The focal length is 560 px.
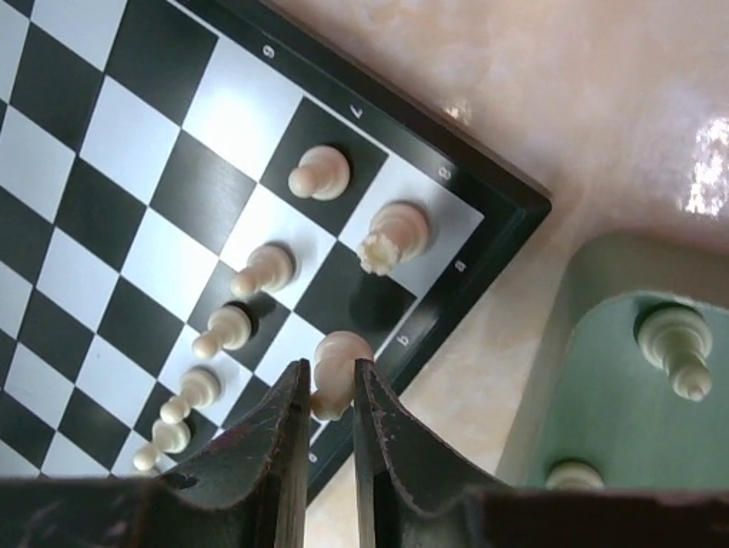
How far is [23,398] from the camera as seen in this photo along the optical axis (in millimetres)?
246

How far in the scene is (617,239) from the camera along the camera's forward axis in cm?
16.3

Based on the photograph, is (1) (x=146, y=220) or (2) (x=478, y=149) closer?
(2) (x=478, y=149)

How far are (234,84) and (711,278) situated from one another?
0.141 metres

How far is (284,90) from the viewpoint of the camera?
0.168 meters

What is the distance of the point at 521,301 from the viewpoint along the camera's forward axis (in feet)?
0.603

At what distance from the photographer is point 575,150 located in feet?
0.544

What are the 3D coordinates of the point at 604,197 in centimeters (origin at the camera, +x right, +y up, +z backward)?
(7.1, 2.2, -16.7)

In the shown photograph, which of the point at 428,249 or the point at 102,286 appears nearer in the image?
the point at 428,249

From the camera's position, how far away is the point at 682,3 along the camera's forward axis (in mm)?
148

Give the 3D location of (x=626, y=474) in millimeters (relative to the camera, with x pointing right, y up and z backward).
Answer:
(90, -69, -191)

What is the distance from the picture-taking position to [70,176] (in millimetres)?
200

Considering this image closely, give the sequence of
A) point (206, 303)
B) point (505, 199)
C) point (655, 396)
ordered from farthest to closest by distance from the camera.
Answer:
point (206, 303) → point (655, 396) → point (505, 199)

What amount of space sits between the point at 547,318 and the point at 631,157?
0.055 metres

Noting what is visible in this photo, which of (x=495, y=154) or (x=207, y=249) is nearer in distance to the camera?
(x=495, y=154)

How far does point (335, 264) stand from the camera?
0.181m

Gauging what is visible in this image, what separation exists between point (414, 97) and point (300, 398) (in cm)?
10.5

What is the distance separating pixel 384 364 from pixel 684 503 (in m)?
0.155

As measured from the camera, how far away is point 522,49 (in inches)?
6.37

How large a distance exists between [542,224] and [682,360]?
55 mm

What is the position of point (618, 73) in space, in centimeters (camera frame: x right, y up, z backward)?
(7.0, 5.5, -15.7)

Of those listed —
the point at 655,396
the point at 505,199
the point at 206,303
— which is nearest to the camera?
the point at 505,199

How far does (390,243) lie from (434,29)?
69mm
